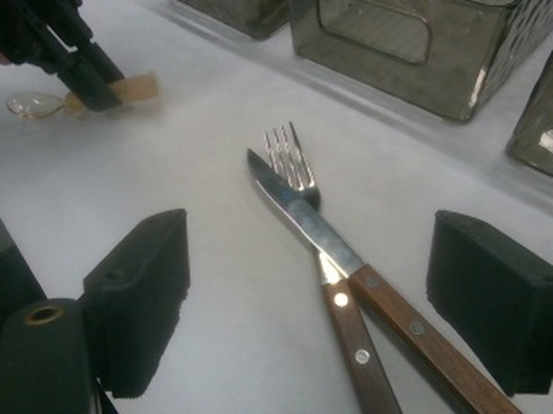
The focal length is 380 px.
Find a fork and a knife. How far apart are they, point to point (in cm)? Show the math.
Fork: at (346, 311), depth ≈ 17.3 cm
Knife: at (472, 388), depth ≈ 14.6 cm
Offset in the image plane ≈ 5.1 cm
Depth offset = 17.3 − 14.6 = 2.7 cm
Distance = √(offset in the image plane² + depth offset²) = √(5.1² + 2.7²) = 5.8 cm
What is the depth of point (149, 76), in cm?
27.7
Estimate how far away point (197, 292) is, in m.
0.199
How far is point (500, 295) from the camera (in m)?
0.075
